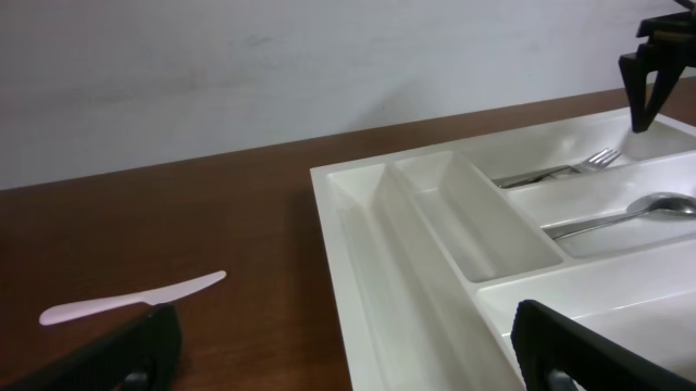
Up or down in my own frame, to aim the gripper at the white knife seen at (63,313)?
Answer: Shift down.
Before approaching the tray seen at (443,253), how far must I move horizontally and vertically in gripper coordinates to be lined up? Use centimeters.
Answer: The sideways and vertical offset from the gripper's axis to the tray seen at (443,253) is 7.4 cm to the right and 9.1 cm down.
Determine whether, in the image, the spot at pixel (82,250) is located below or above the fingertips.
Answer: In the image, the spot at pixel (82,250) is above the fingertips.
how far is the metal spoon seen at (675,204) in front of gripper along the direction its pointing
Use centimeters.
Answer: That'd be 23.7 cm.
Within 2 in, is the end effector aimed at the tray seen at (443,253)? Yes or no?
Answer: No.
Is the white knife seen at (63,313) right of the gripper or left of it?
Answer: It's left for the white knife seen at (63,313).
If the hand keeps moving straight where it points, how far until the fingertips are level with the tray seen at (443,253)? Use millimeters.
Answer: It's 159 mm.
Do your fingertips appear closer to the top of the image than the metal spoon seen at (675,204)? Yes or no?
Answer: No.
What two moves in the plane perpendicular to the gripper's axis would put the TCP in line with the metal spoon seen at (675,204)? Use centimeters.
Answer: You'd move 32.4 cm to the right and 8.8 cm down.
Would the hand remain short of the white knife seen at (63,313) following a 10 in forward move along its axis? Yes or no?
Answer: No.
